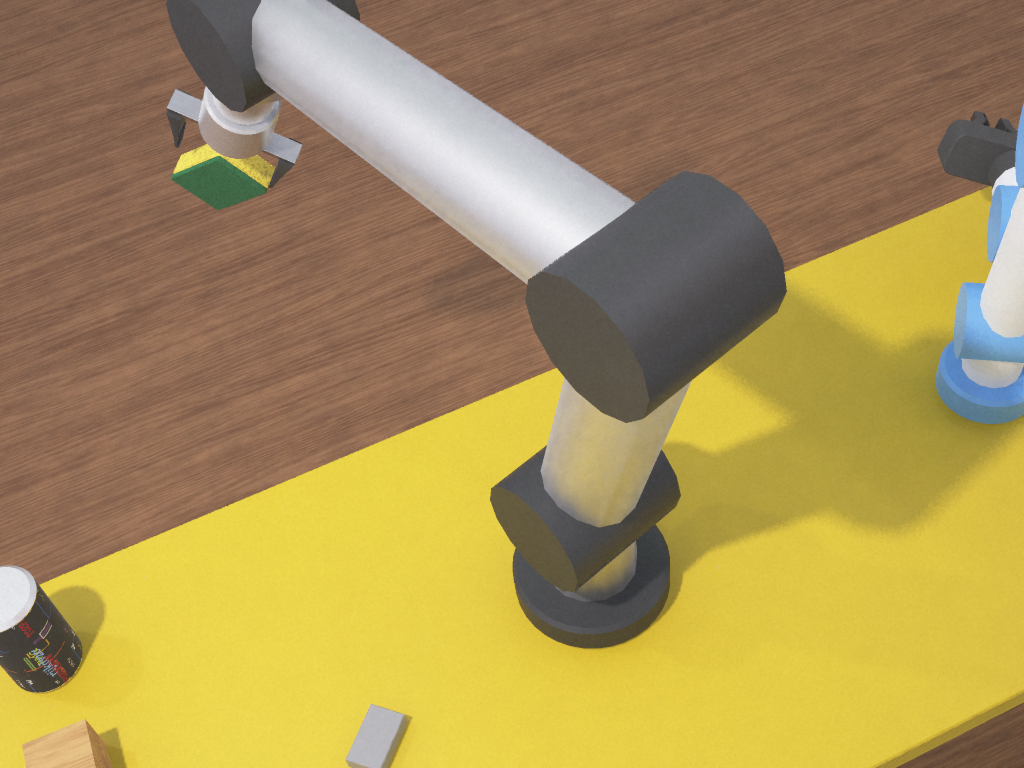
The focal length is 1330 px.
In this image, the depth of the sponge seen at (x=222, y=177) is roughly 135.1 cm.
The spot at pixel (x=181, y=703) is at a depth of 118.2 cm.
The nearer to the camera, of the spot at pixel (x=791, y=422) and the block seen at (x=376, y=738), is the block seen at (x=376, y=738).
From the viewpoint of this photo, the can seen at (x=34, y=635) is 113.6 cm away.
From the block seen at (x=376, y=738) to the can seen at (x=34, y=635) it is 30.6 cm.
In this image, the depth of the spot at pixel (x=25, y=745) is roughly 111.2 cm.
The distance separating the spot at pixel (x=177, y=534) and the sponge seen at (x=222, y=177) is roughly 36.3 cm.
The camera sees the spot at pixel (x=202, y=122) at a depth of 124.5 cm.
